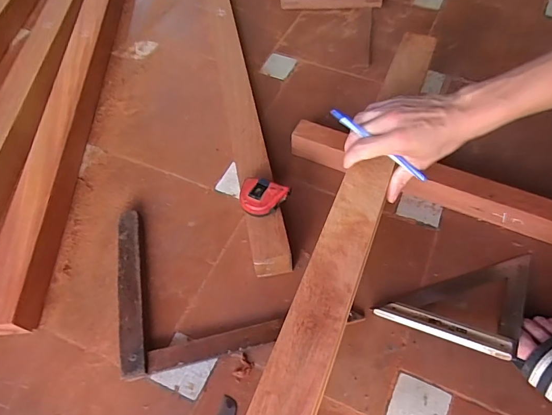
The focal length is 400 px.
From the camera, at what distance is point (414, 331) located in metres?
0.531

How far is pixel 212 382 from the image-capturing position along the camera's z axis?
1.713 ft

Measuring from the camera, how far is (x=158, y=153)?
746 millimetres

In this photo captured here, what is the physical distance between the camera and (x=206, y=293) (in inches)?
23.41

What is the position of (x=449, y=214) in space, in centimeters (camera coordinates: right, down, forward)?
(29.0, 1.2, 63.8)

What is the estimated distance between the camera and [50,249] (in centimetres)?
61.8

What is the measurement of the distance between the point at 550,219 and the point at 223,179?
0.527 meters

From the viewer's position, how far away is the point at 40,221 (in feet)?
2.012

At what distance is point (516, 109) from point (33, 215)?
655 millimetres

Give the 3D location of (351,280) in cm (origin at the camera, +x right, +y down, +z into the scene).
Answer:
(8.3, 7.9, 41.9)

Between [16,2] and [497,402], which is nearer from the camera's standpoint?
[497,402]

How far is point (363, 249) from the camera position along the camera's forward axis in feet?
1.439

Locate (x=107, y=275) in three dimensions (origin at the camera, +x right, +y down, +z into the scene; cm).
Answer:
(-25.0, 10.3, 61.3)

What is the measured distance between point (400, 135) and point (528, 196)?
0.977 ft

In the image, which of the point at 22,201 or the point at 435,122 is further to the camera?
the point at 22,201

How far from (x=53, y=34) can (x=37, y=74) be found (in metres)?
0.124

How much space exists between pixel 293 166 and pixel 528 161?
0.465 metres

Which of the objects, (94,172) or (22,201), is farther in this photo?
(94,172)

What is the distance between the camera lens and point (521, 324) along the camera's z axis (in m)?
0.501

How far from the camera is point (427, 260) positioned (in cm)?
59.6

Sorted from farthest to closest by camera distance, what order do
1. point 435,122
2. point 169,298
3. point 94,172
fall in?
point 94,172 > point 169,298 > point 435,122

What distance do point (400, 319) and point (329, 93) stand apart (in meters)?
0.488

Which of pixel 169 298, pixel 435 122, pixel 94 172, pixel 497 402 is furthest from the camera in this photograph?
pixel 94 172
